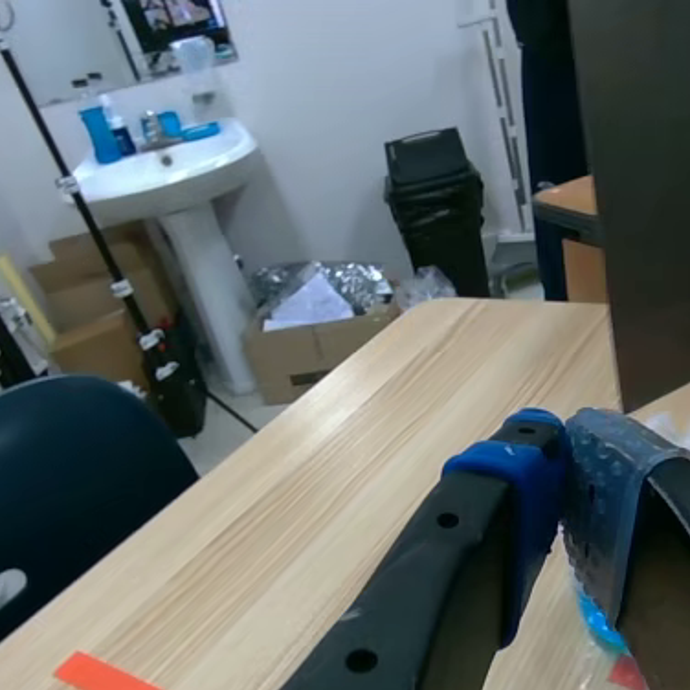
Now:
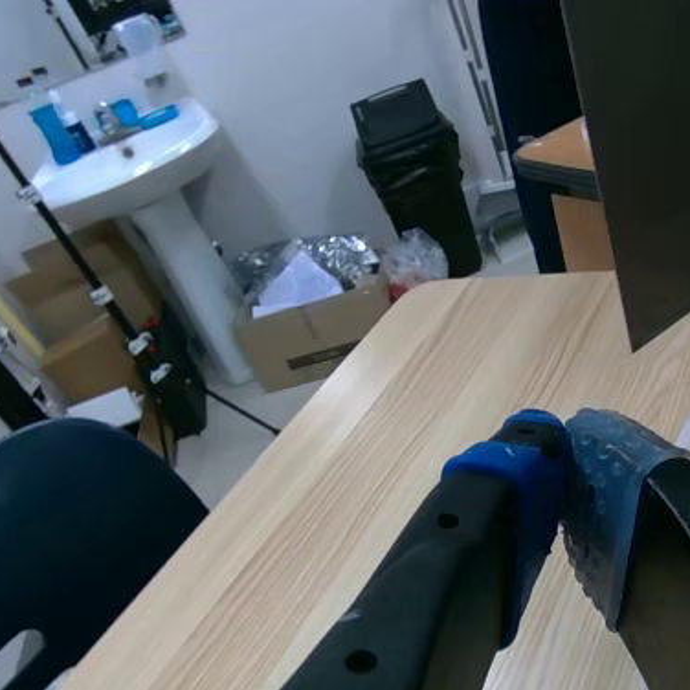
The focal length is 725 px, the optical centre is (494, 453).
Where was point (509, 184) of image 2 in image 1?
[527, 236]
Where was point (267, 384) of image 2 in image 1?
[267, 396]
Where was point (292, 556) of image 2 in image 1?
[278, 517]
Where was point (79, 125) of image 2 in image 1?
[124, 129]
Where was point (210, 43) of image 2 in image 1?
[261, 70]
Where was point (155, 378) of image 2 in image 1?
[160, 375]
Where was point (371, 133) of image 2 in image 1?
[401, 171]
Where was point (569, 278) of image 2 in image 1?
[569, 306]
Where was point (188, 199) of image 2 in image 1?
[217, 211]
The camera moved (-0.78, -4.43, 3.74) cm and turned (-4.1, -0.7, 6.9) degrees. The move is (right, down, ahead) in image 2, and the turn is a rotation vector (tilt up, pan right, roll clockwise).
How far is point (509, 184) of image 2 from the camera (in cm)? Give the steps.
Match in image 1: (527, 236)
Lens distortion: small
Without the rotation = (527, 236) rotated by (4.1, 0.7, -6.9) degrees = (507, 175)
Disparity in y = 175 - 184 = -9 px, too small to triangulate
Depth ≈ 253.6 cm
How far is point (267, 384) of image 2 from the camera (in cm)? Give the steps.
Match in image 1: (267, 396)
Lens distortion: small
Without the rotation = (267, 396) rotated by (4.1, 0.7, -6.9) degrees = (267, 371)
Disparity in y = 371 - 384 = -13 px
Pixels from centre = 371 - 453 = -82 px
Depth = (focal length * move down - pixels from centre * move ahead) / disparity = (725 * (-4.43) - (-82) * 3.74) / (-13) = (-3211.75 - (-306.68)) / (-13) = -2905.07 / (-13) = 223.5 cm
